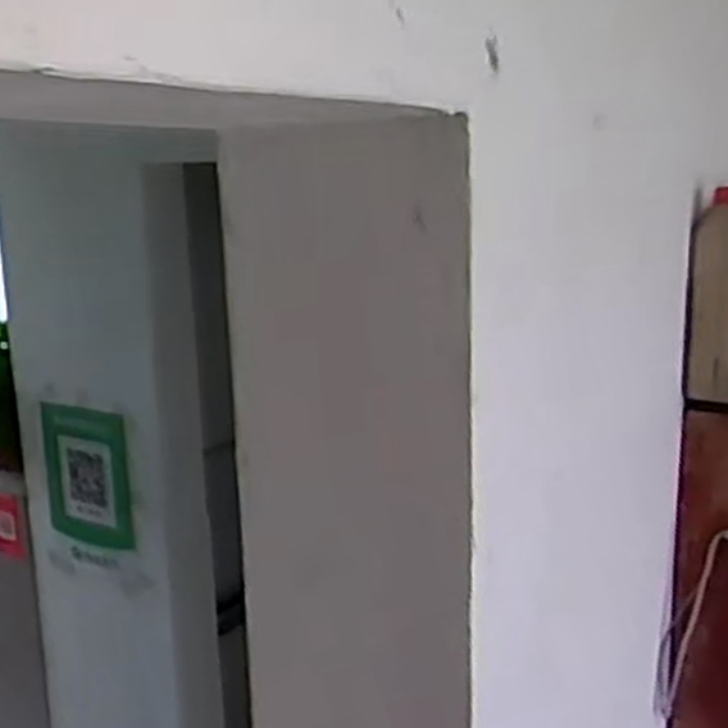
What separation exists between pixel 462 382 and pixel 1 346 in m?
1.881

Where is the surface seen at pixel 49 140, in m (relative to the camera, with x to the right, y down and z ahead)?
(-0.660, -0.470, 2.024)

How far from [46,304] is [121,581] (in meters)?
0.657

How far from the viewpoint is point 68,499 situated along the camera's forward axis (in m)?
2.237

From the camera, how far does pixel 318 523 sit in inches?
36.68

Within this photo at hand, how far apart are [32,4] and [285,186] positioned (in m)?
0.465

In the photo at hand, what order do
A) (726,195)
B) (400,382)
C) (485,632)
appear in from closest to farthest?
(400,382)
(726,195)
(485,632)

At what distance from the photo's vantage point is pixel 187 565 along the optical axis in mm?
2189

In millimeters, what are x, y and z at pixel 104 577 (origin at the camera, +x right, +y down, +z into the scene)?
(-607, 499, 2228)

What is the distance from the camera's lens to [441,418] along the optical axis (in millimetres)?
803

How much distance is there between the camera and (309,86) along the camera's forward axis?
586 mm

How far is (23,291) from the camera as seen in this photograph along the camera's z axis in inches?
86.18

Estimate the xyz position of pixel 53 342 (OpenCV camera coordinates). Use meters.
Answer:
(-0.706, -0.048, 2.181)

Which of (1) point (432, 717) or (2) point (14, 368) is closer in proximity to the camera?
(1) point (432, 717)

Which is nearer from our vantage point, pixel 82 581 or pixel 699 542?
pixel 699 542

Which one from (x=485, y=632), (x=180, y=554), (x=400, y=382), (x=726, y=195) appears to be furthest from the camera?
(x=180, y=554)

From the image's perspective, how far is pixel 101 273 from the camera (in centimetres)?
206.8

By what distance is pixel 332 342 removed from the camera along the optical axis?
87.5cm

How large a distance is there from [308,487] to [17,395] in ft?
5.131

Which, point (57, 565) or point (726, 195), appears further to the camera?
point (57, 565)

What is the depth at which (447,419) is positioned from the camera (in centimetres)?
79.8

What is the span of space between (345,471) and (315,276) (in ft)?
0.605

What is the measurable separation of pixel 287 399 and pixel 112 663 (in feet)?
5.209
